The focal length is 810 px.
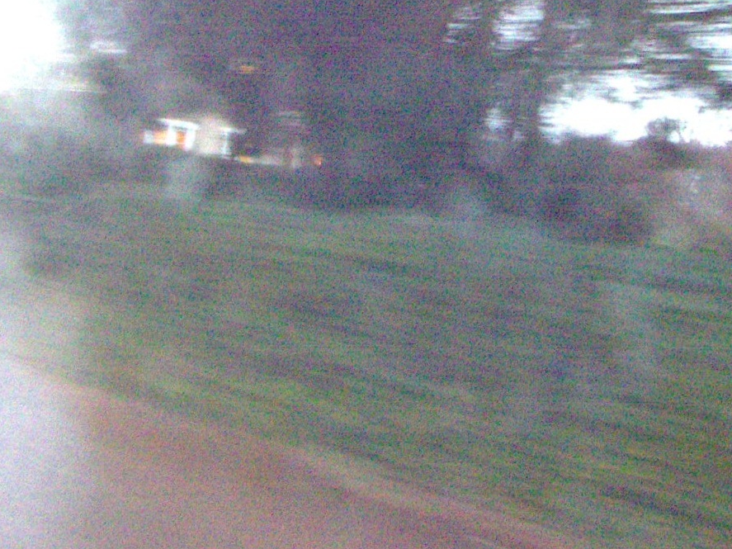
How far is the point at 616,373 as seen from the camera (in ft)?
12.0

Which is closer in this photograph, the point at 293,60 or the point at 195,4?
the point at 195,4

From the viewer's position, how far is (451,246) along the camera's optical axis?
4.07 metres

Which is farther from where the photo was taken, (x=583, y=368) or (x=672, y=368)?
(x=583, y=368)

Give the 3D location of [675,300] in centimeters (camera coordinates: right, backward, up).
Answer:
(134, -353, -10)

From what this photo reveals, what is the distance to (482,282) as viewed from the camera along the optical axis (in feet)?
13.0

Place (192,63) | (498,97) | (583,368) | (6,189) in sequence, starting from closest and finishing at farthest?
(583,368) → (498,97) → (192,63) → (6,189)

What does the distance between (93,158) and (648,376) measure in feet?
33.6

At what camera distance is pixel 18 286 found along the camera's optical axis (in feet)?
31.7

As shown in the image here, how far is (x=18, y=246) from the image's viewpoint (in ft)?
34.8

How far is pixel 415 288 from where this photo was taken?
4108 mm

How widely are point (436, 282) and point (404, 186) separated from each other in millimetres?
1321

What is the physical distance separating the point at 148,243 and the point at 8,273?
6.20 meters

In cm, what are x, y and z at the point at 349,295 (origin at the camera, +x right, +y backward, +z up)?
(-9, -431, -10)

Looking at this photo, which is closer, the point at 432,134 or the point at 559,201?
the point at 432,134

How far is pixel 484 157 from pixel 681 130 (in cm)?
789

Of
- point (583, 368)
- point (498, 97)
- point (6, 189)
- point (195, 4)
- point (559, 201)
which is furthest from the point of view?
point (6, 189)

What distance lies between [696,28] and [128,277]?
142 inches

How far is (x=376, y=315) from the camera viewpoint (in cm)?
417

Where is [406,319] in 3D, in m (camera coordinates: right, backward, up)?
(0.20, -4.05, -0.21)

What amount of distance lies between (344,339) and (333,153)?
162 centimetres

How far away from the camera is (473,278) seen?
3.95 m

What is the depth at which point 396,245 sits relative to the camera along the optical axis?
13.5 ft
